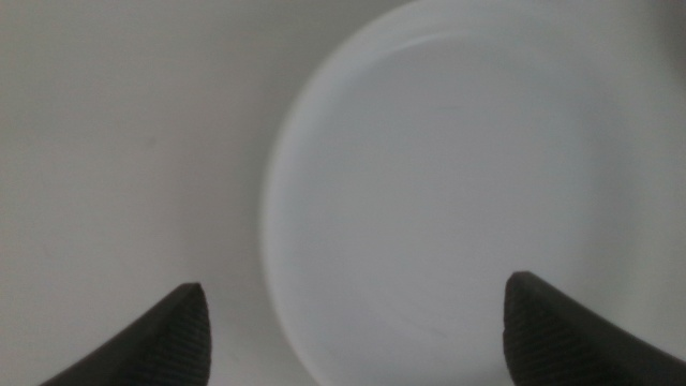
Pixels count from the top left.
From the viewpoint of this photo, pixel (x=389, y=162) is 21.7 centimeters away.
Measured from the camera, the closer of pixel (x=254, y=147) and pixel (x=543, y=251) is pixel (x=254, y=147).
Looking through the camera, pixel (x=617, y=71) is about 26.0 centimeters away.
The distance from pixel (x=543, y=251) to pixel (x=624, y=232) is 5.2 centimeters.
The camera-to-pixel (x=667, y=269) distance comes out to 26.3 centimeters.
